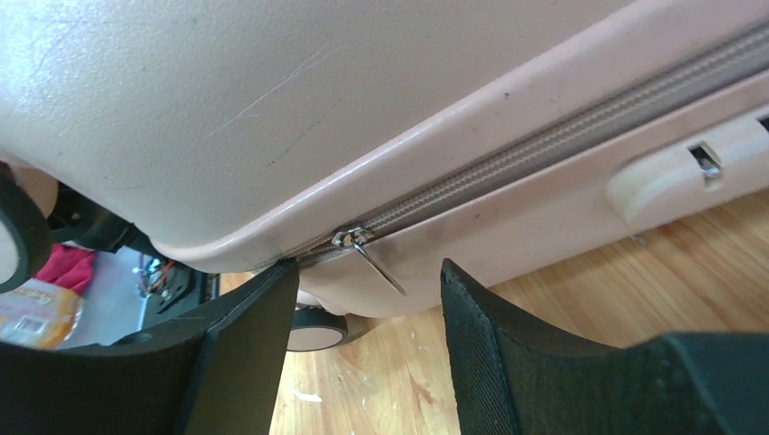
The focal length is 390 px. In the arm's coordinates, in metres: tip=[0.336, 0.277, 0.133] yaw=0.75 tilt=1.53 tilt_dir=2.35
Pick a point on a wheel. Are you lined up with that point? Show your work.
Wheel: pixel (318, 328)
Where the gripper would land if lowered vertically: (365, 266)
Offset right in the image ≈ -0.083 m
Offset up in the image ≈ 0.015 m, after correcting for the viewing angle (in raw pixels, the point is below the landing spot)
Image right, in the arm's axes = (cos(yaw), sin(yaw)) = (cos(0.75), sin(0.75)) = (0.732, 0.682)
Image up, in the arm's axes = (-sin(yaw), cos(yaw)) = (-0.682, 0.732)
Move = offset right × image right + offset up × image up = -0.083 × (0.732, 0.682) + 0.015 × (-0.682, 0.732) = (-0.071, -0.046) m
Target = tip + move = (0.336, 0.277) + (-0.071, -0.046) = (0.265, 0.231) m
Distance to move = √((-0.071)² + (-0.046)²) = 0.085 m
Lined up (within 0.02 m)? 0.085 ≥ 0.02, so no
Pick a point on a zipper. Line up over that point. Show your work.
Zipper: pixel (735, 59)
Where the gripper would land if lowered vertically: (365, 266)
Offset right in the image ≈ 0.125 m
Offset up in the image ≈ 0.021 m
Image right, in the arm's axes = (cos(yaw), sin(yaw)) = (cos(0.75), sin(0.75)) = (0.732, 0.682)
Image up, in the arm's axes = (-sin(yaw), cos(yaw)) = (-0.682, 0.732)
Move = offset right × image right + offset up × image up = 0.125 × (0.732, 0.682) + 0.021 × (-0.682, 0.732) = (0.077, 0.101) m
Target = tip + move = (0.336, 0.277) + (0.077, 0.101) = (0.413, 0.378) m
Distance to move = √(0.077² + 0.101²) = 0.127 m
Lined up before moving (within 0.02 m)? 0.127 ≥ 0.02, so no
